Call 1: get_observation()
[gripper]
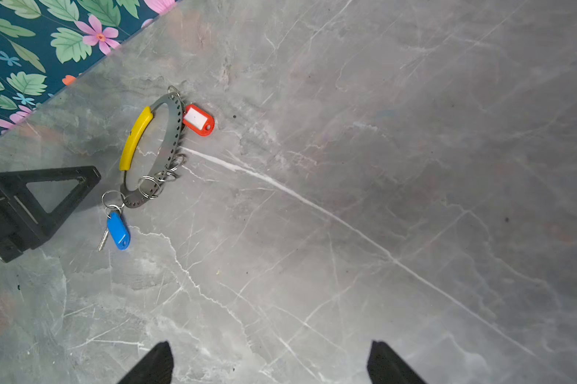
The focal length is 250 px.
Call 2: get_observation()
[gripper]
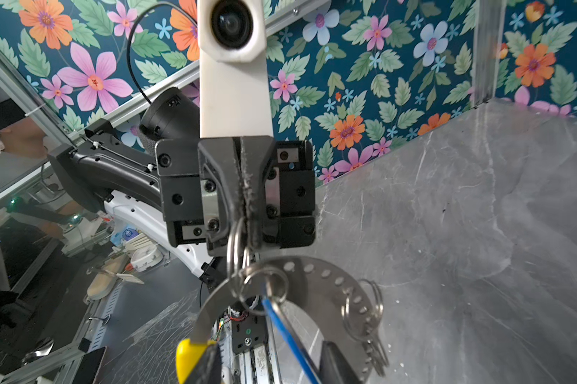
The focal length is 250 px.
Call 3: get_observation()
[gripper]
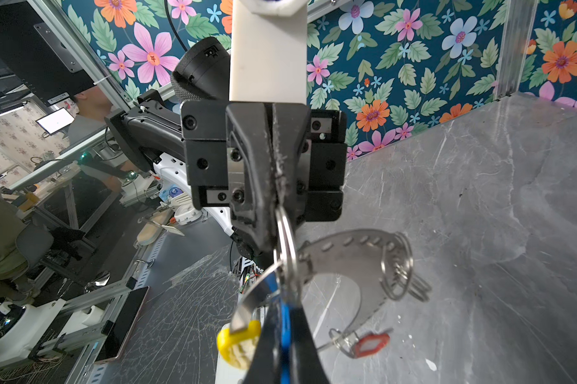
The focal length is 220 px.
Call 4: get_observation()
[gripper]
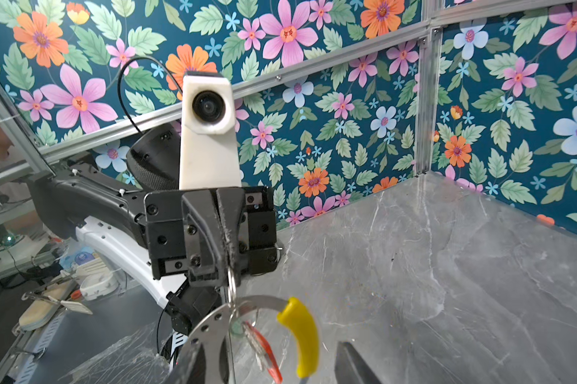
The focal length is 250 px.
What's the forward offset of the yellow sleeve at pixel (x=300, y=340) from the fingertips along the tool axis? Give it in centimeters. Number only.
1.5
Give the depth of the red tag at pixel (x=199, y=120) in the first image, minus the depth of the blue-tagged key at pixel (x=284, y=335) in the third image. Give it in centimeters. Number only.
19.4
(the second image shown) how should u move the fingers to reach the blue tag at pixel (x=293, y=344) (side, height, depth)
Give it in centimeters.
1.0 to the right, 0.3 up, 0.2 forward
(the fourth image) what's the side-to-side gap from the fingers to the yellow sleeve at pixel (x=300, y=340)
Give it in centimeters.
1.5 to the right
